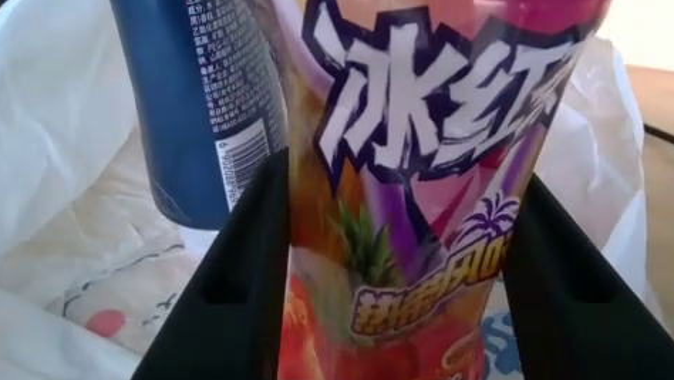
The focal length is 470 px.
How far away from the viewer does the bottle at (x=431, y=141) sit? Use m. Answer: 0.069 metres
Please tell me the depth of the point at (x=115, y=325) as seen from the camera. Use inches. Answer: 6.8 inches
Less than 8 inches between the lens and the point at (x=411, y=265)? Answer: yes
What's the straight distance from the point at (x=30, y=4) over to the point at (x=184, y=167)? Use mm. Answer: 77 millimetres
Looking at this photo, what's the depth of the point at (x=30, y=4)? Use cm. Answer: 16.1 centimetres
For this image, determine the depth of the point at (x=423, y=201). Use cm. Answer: 7.8 centimetres
